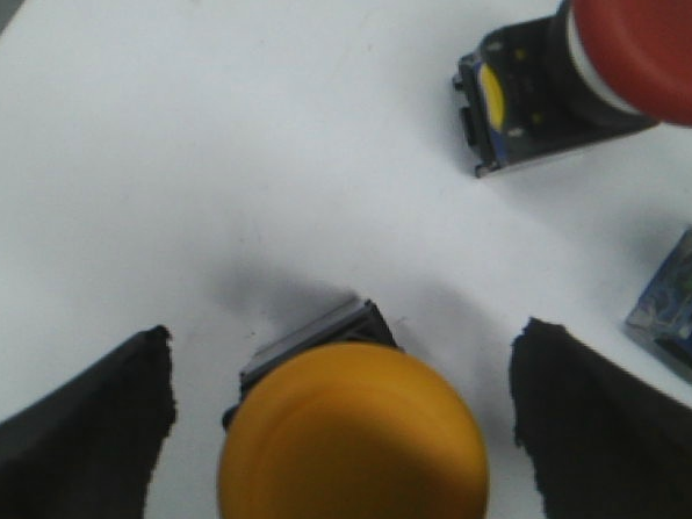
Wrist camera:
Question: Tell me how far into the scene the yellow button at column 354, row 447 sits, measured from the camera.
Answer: Roughly 7.8 centimeters.

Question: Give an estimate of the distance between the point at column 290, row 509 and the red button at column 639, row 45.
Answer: Roughly 8.1 centimeters.

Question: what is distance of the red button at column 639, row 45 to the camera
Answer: Roughly 8.2 centimeters.

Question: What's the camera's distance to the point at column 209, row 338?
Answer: Roughly 15.2 centimeters.

